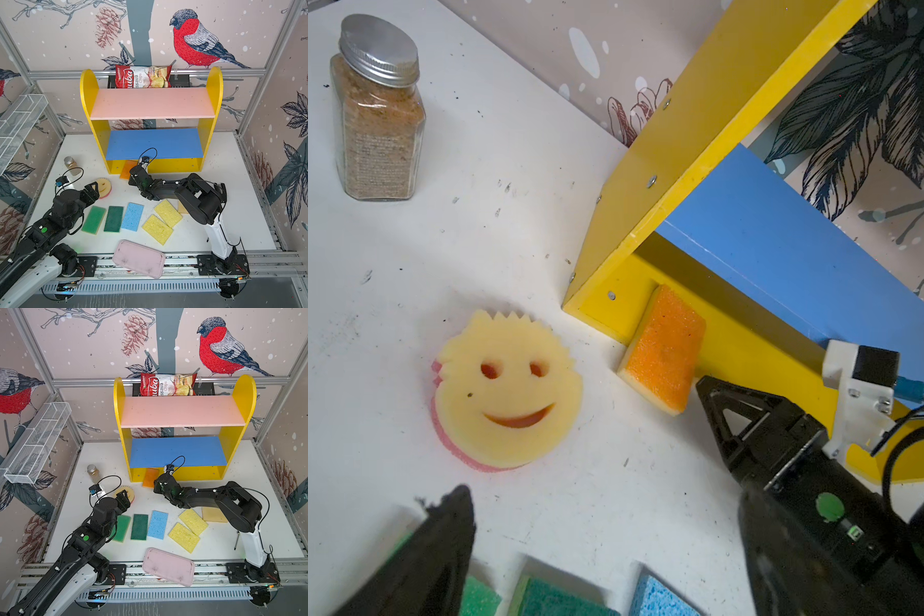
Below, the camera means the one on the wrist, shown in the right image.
Please estimate how far the smiley-face sponge seen at (505, 400) lies ahead of the gripper tips along its pointing axis. Tell me briefly. 12.3 centimetres from the fingertips.
Estimate how far the smiley-face sponge seen at (505, 400) sits to the left or right of the gripper tips. Tell me briefly. Roughly 6.5 centimetres left.
